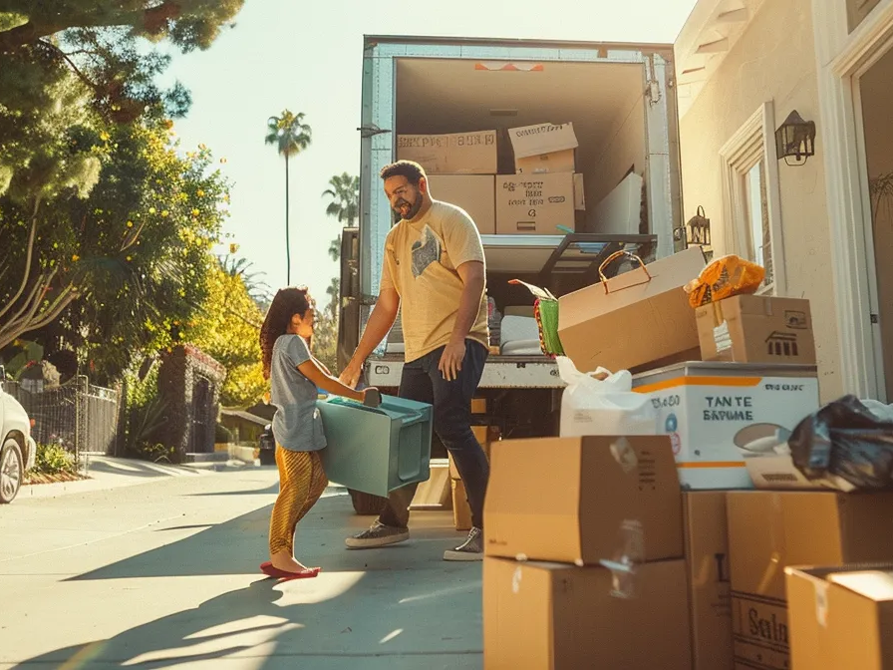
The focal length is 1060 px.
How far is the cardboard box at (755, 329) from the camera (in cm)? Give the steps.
Endpoints: (695, 326), (813, 332)
Real size ~ 31.7 cm
Size in pixels = sqrt((813 - 695)**2 + (332 - 326)**2) = 118 px
Distance from the camera = focal length * real size / size in pixels = 1060 * 31.7 / 118 = 284.8 cm
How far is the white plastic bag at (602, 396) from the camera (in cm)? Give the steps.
Endpoints: (560, 409), (656, 409)
Real size ~ 25.2 cm
Size in pixels = 656 - 560 = 96 px
Distance from the camera = focal length * real size / size in pixels = 1060 * 25.2 / 96 = 278.2 cm
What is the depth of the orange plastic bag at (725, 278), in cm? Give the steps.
Endpoints: (686, 289), (764, 268)
Real size ~ 23.2 cm
Size in pixels = sqrt((764 - 686)**2 + (289 - 268)**2) = 81 px
Distance from the camera = focal length * real size / size in pixels = 1060 * 23.2 / 81 = 303.6 cm
